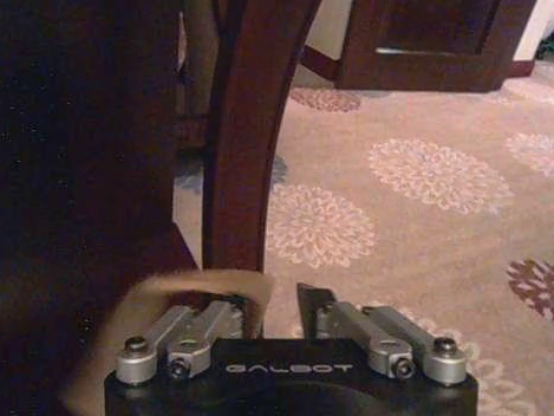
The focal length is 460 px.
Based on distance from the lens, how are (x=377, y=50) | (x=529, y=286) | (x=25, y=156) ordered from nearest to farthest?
(x=25, y=156), (x=529, y=286), (x=377, y=50)

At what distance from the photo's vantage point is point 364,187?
1314 millimetres

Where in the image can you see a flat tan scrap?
(174, 283)

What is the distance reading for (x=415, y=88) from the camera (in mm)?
2067

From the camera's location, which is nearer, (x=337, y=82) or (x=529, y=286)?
(x=529, y=286)

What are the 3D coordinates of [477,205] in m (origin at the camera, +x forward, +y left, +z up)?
(1.331, -0.565, 0.009)

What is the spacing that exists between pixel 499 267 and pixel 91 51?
98.0cm

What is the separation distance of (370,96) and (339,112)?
278 millimetres

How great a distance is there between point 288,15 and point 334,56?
1.713 m

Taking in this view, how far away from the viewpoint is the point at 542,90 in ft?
7.725

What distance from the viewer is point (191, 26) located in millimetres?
1043

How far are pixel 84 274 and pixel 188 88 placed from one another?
0.560 m

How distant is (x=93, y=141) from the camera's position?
0.712 m

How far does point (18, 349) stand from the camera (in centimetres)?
64.2

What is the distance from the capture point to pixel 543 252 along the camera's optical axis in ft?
3.888

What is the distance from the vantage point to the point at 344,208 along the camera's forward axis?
1.211 metres

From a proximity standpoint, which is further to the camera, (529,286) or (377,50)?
(377,50)

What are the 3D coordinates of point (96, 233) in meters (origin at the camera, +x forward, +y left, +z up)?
(0.807, 0.322, -0.045)
